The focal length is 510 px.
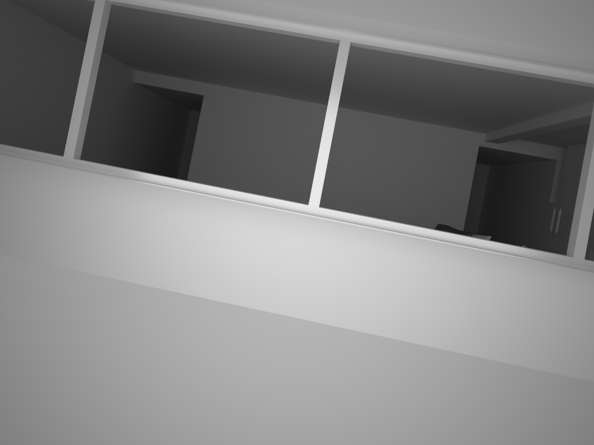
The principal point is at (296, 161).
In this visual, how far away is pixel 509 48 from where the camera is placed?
4084 mm

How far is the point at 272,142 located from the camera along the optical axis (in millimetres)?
9600

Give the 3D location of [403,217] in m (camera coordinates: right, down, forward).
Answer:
(1.96, 1.04, 9.38)

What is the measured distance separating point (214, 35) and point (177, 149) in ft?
25.9

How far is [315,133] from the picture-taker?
31.3 ft

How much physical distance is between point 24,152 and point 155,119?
7.47m

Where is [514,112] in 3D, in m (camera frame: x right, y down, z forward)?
(2.93, -0.65, 6.87)

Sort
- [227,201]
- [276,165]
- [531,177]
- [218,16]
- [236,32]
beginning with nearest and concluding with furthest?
[218,16] < [227,201] < [236,32] < [276,165] < [531,177]

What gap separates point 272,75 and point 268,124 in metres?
2.17

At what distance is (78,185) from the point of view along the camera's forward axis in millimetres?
4294

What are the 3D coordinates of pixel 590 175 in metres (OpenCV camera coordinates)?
(2.13, 0.11, 3.70)

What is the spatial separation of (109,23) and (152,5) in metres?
2.54

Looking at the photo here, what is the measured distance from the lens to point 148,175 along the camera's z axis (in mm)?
3929

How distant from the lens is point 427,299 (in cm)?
406

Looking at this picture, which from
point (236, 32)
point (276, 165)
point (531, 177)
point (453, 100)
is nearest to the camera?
point (236, 32)

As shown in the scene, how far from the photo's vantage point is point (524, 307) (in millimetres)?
4004

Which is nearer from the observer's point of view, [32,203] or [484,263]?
[484,263]

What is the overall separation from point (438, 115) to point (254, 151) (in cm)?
341

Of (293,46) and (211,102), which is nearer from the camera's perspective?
(293,46)

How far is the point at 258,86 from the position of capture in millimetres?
8911

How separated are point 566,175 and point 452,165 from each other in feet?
6.14

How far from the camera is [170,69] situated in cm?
893

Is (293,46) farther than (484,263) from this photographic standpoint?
Yes
